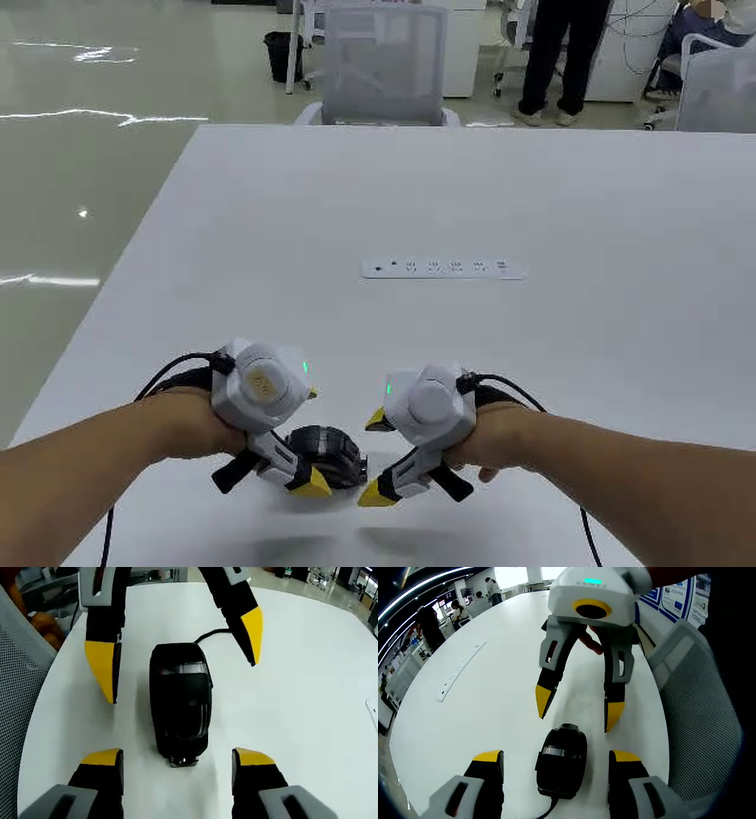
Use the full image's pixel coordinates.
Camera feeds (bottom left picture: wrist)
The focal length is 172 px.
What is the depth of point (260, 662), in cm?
23.7
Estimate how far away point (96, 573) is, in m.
0.087
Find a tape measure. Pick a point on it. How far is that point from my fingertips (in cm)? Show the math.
Where the fingertips would meet: pixel (183, 749), depth ≈ 12.5 cm
Tape measure: pixel (180, 700), depth ≈ 11.0 cm
Ahead = object depth - fingertip depth = 11.0 - 12.5 = -1.5 cm
Right of the fingertips ≈ -0.3 cm
Down from the fingertips ≈ -4.2 cm
Straight-line distance = sqrt(ahead^2 + right^2 + down^2) = sqrt((-1.5)^2 + (-0.3)^2 + (-4.2)^2) = 4.5 cm
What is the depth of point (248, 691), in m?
0.203
